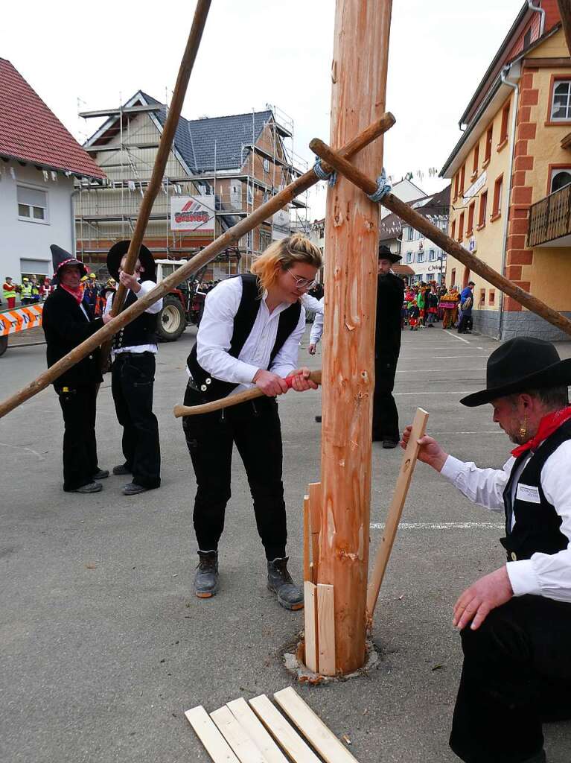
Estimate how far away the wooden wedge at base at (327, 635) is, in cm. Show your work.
Edge pixels: (325, 584), (327, 676)
Physical span ≈ 37.3 cm
Span in pixels = √((327 − 325)² + (676 − 584)²) = 92 px
Focal length ≈ 550 px
Depth = focal length × physical span ÷ span in pixels = 550 × 37.3 ÷ 92 = 223.0 cm
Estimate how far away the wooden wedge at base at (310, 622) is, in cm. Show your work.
Edge pixels: (310, 582), (311, 671)
Physical span ≈ 37.0 cm
Span in pixels = √((311 − 310)² + (671 − 582)²) = 89 px
Depth = focal length × physical span ÷ span in pixels = 550 × 37.0 ÷ 89 = 228.7 cm
